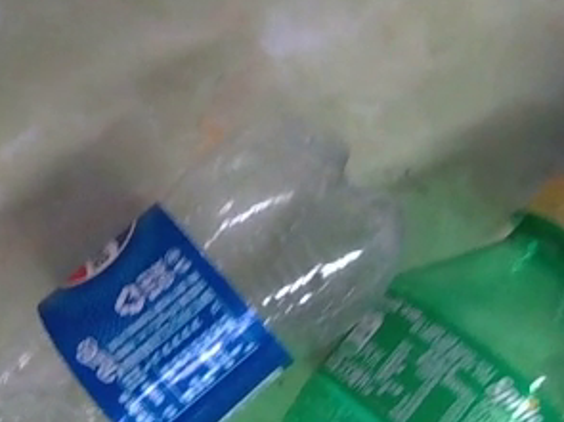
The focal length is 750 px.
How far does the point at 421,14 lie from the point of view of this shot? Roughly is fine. 26 cm
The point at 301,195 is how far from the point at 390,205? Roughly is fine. 2 cm
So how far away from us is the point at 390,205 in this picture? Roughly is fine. 19 cm
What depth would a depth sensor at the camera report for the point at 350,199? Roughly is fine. 19 cm
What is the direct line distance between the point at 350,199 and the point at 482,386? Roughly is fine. 6 cm
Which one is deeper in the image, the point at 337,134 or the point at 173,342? the point at 337,134
